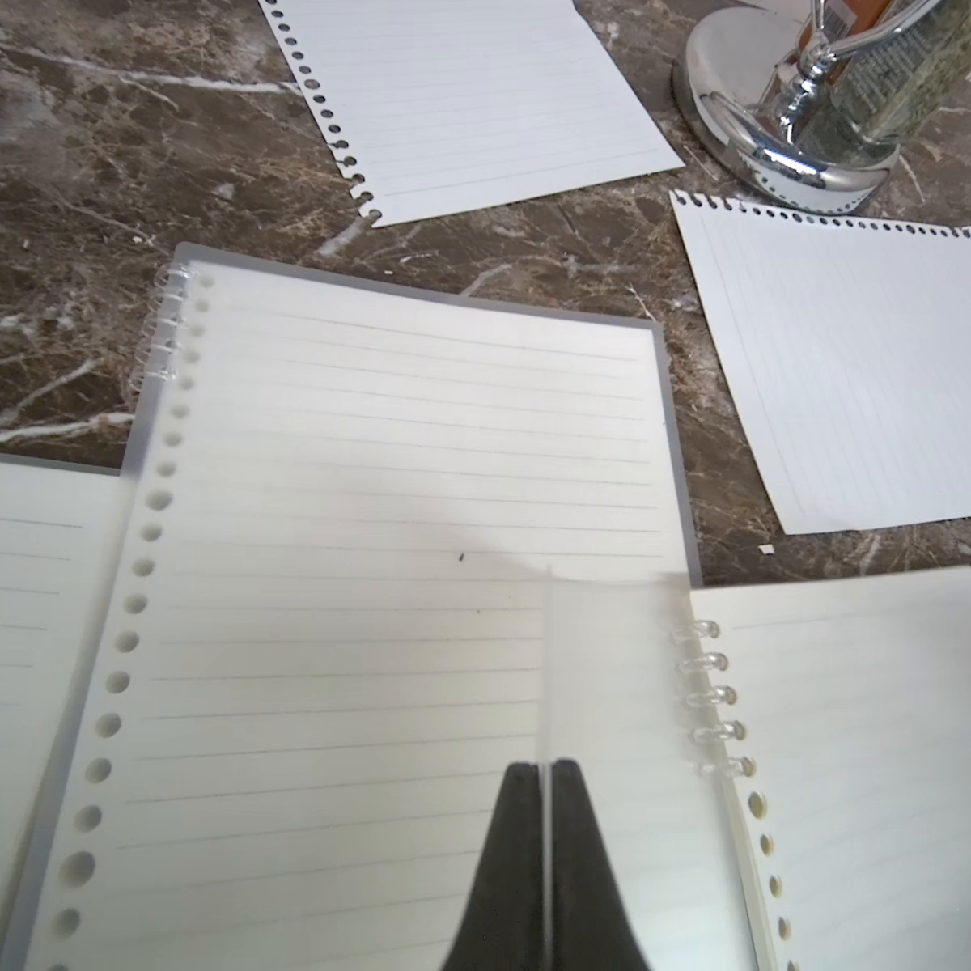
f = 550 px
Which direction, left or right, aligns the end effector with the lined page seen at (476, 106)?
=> Left.
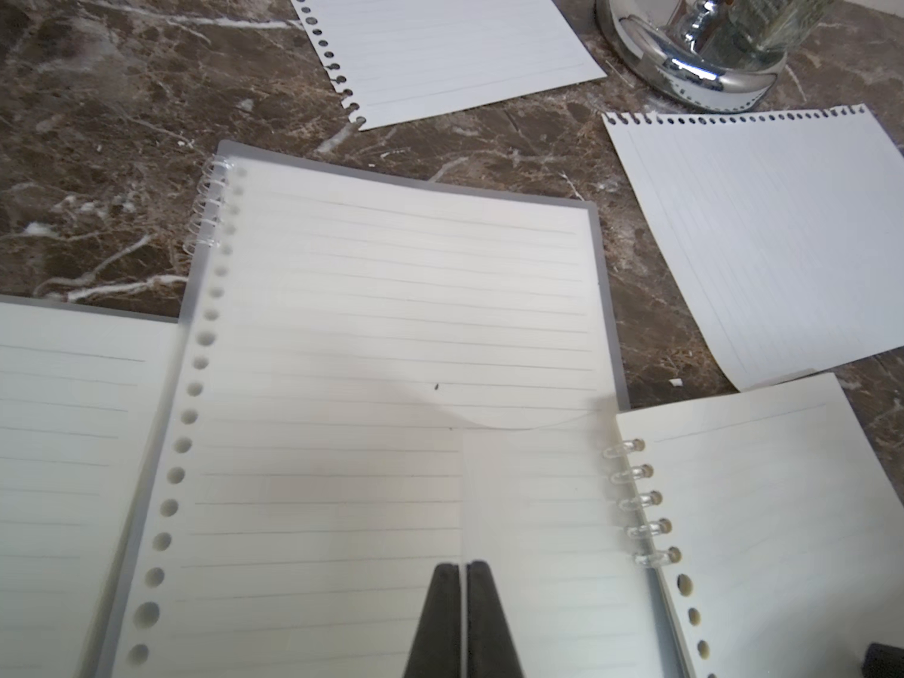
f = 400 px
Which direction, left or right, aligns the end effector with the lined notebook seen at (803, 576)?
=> Right.
